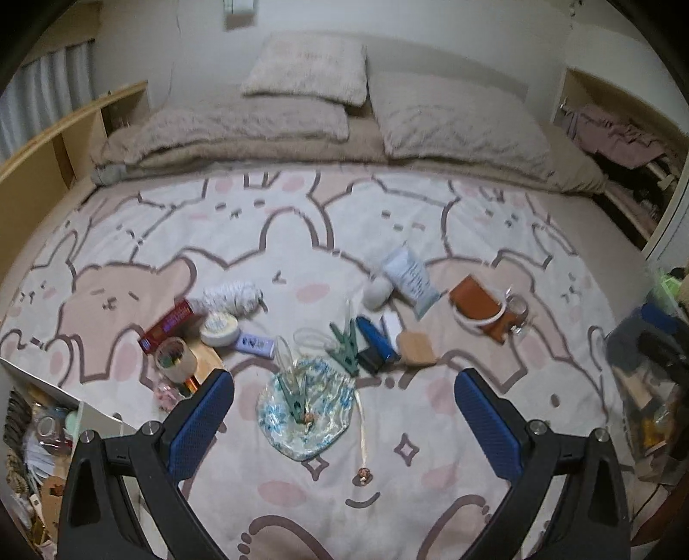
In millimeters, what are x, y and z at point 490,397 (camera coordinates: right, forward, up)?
(55, 81, -38)

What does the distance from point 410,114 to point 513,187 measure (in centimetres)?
38.6

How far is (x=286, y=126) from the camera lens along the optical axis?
0.593 metres

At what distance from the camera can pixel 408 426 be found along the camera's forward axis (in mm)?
258

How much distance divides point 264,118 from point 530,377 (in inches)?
32.33

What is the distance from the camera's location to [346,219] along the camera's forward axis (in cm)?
47.6

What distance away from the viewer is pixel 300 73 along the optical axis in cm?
58.0

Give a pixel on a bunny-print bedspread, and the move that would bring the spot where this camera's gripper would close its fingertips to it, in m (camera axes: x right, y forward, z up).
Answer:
(431, 431), offset (0.099, 0.123, -0.115)

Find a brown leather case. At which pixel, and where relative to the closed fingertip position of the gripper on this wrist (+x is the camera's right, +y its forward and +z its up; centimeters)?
[482,312], offset (20.1, 20.8, 1.1)

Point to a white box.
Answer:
(64, 414)

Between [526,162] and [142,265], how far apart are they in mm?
1094

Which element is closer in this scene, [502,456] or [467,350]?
[502,456]

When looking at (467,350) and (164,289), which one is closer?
(467,350)

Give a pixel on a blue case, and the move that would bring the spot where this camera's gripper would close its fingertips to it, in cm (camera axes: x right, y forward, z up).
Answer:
(377,343), offset (4.1, 17.1, -2.0)

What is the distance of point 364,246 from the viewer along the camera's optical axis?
43.0 cm

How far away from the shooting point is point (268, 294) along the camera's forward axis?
359 mm

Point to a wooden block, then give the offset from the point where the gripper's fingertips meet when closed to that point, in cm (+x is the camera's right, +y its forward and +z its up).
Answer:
(416,348), offset (8.9, 17.2, -2.7)

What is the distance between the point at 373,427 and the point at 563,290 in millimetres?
466

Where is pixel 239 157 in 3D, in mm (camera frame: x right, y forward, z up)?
(-274, 600, 370)

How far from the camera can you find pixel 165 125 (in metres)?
0.507

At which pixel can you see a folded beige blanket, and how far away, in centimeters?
(240, 134), 57.6 centimeters

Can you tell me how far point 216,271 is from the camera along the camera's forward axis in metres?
0.386
